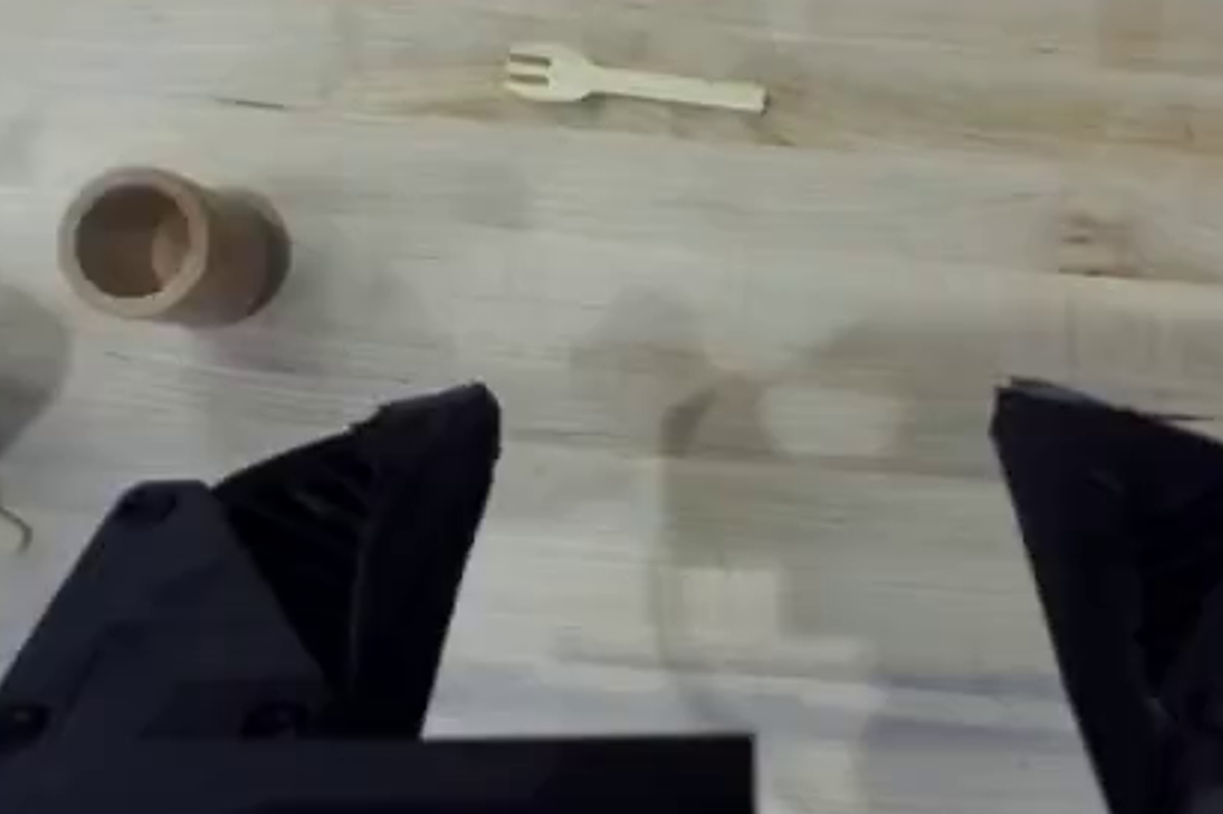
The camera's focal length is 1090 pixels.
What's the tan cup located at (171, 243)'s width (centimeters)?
5 centimeters
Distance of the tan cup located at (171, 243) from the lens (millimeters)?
444 millimeters
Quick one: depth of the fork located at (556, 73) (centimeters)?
47 centimeters
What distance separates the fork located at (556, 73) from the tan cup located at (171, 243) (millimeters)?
172 millimeters
